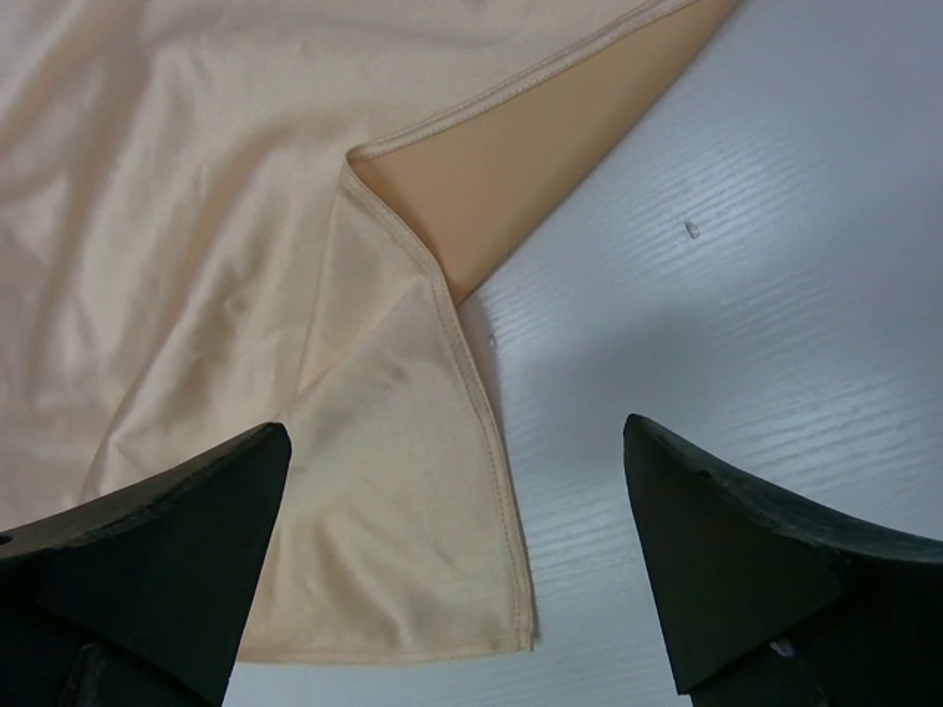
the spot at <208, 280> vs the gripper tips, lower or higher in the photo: higher
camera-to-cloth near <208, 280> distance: 294 mm
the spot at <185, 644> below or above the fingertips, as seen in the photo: below
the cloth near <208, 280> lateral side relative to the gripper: left
